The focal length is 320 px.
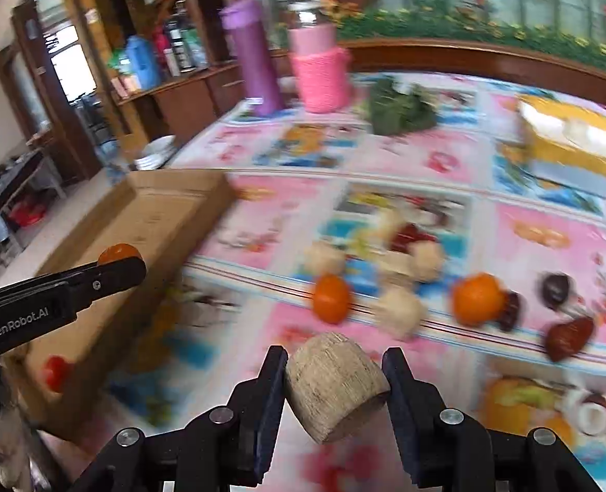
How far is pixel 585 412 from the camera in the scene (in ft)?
0.366

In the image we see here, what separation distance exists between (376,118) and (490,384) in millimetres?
338

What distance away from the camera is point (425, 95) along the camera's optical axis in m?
0.455

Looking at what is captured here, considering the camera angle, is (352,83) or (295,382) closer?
(295,382)

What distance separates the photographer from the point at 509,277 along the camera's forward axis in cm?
19.6

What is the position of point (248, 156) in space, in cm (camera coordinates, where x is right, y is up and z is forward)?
(-7.6, 12.4, 42.2)

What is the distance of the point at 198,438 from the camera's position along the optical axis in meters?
0.063

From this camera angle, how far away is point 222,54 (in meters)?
1.439

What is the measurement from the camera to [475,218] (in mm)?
243

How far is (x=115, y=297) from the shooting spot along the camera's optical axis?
27.3 centimetres

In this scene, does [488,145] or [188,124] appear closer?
[488,145]

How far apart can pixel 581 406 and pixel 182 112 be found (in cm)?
186.9

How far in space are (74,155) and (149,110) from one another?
1857mm

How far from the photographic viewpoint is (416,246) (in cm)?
20.9

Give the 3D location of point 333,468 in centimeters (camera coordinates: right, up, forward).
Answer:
(1.4, -11.8, 13.8)

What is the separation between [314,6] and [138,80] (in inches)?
65.37

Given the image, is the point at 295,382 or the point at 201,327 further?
the point at 201,327

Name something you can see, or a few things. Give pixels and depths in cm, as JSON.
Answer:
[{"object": "tan chunk", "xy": [337, 388], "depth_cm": 9.2}]
